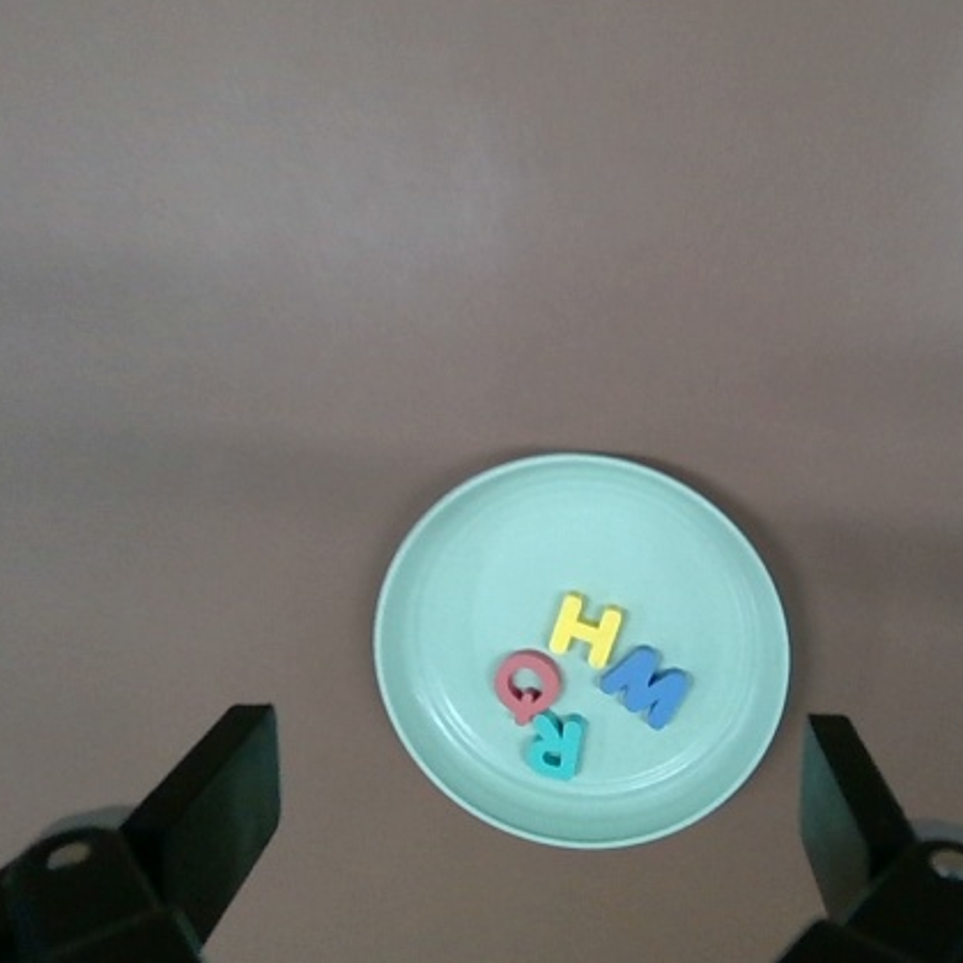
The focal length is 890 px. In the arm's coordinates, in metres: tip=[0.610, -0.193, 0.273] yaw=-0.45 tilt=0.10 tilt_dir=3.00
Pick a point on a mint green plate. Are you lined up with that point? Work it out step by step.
Mint green plate: at (541, 527)
Going straight down, the gripper lands at: (631, 484)
Error right in the image ≈ -0.045 m
Error up in the image ≈ -0.023 m
Image right, in the arm's axes = (cos(yaw), sin(yaw)) = (cos(-0.45), sin(-0.45)) = (0.900, -0.435)
Image up, in the arm's axes = (-sin(yaw), cos(yaw)) = (0.435, 0.900)
Move = error right × image right + error up × image up = -0.045 × (0.900, -0.435) + (-0.023) × (0.435, 0.900) = (-0.051, -0.001) m
New position = tip + move = (0.610, -0.193) + (-0.051, -0.001) = (0.559, -0.194) m
Distance to move = √((-0.051)² + (-0.001)²) = 0.051 m
Lined up (within 0.02 m)? 0.051 ≥ 0.02, so no
